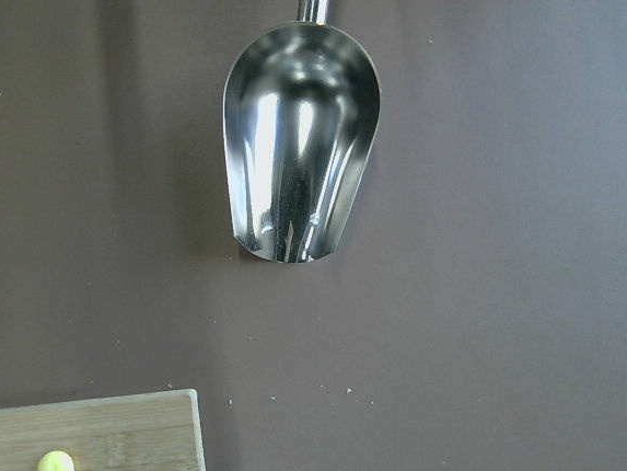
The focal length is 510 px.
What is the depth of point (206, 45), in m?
0.349
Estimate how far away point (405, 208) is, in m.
0.345
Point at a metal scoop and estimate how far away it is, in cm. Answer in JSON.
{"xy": [302, 88], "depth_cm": 31.5}
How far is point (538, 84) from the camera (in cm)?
34.6
